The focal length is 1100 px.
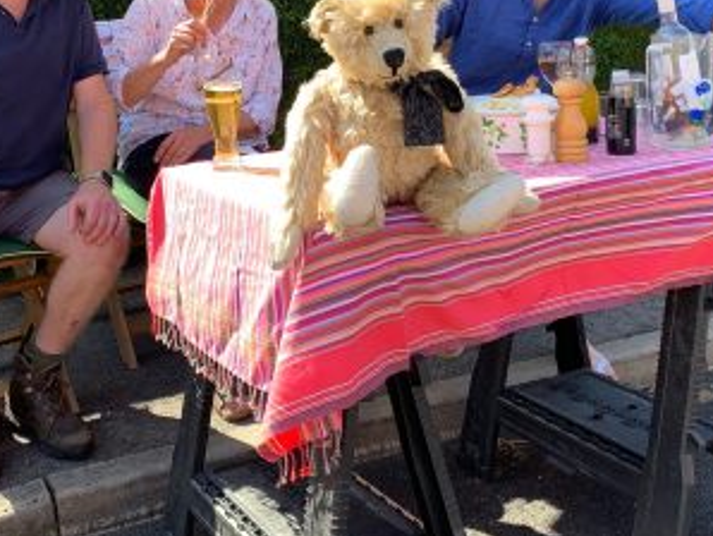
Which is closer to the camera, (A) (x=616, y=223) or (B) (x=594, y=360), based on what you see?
(A) (x=616, y=223)

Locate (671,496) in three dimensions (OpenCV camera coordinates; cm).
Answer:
(79, 57, 289)

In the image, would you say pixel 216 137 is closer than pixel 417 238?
No

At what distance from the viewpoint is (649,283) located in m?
2.73

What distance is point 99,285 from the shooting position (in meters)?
3.31

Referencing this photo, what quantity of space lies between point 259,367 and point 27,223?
4.47 ft

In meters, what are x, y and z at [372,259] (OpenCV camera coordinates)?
(0.03, -0.02, 2.26)

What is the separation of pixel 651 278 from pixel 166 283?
3.90 ft

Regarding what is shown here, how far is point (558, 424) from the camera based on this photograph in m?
3.27

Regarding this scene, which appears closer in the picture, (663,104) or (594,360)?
(663,104)

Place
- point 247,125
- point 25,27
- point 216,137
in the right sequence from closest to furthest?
point 216,137, point 25,27, point 247,125

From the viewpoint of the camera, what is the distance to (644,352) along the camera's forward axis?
4261 millimetres

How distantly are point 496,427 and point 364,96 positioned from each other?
1560mm

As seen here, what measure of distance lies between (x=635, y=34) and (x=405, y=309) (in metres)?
4.21

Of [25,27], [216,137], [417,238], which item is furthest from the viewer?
[25,27]

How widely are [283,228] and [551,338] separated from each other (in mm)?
2450

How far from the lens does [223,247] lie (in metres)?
2.48

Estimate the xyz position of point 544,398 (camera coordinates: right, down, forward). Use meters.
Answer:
(0.56, 0.38, 3.38)

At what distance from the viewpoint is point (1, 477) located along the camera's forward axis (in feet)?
10.5

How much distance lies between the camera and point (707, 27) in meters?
3.29

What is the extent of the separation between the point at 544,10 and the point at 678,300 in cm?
114

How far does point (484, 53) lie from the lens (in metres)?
3.59

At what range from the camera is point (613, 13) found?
3575 mm
